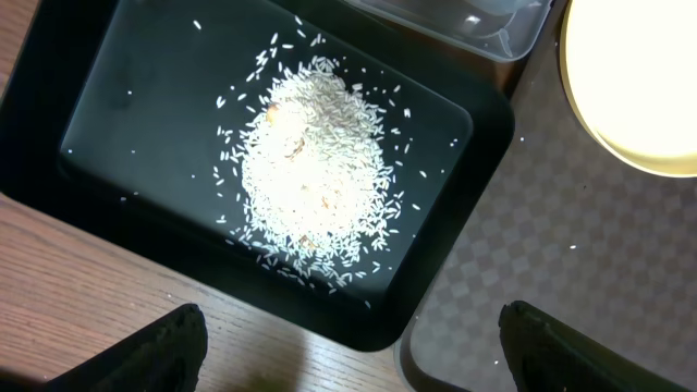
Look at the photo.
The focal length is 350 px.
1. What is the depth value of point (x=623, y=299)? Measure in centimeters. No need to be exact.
Approx. 28 cm
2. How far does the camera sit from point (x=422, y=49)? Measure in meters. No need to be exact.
Approx. 0.21 m
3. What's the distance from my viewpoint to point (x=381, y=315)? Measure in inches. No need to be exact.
Approx. 10 in
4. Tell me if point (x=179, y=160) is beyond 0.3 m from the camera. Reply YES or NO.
NO
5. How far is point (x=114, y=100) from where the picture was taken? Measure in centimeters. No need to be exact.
Approx. 24 cm
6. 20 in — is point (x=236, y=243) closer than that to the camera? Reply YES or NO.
YES
